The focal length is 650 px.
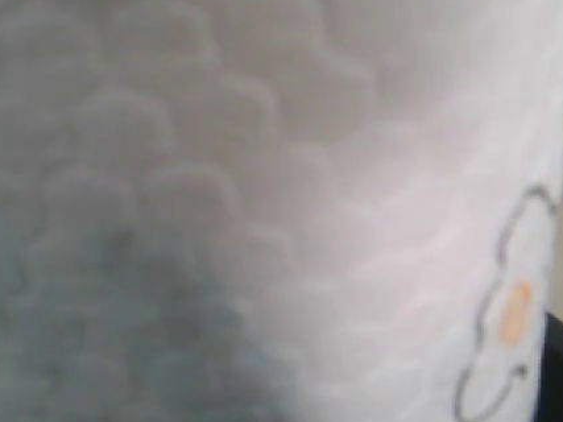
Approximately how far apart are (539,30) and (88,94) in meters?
0.038

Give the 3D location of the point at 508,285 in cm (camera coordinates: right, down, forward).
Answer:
(2.2, 0.7, 6.5)

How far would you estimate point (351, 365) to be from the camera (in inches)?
2.37

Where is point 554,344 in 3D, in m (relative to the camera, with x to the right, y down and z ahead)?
(0.032, 0.016, 0.081)

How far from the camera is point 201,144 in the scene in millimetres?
51

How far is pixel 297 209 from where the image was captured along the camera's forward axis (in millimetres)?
54

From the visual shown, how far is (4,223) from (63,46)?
16mm

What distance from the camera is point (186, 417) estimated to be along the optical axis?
0.061 m

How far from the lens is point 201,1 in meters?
0.046

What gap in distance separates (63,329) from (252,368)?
1.7cm

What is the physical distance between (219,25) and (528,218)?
0.036 m

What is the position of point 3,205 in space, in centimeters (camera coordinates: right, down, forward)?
(-2.3, -0.1, 5.3)

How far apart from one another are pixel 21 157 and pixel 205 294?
0.019m

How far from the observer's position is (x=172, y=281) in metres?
0.055

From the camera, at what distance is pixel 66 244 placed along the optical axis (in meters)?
0.054

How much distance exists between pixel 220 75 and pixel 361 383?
0.031m

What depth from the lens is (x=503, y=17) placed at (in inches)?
2.07

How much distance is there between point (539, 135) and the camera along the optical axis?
0.061 metres
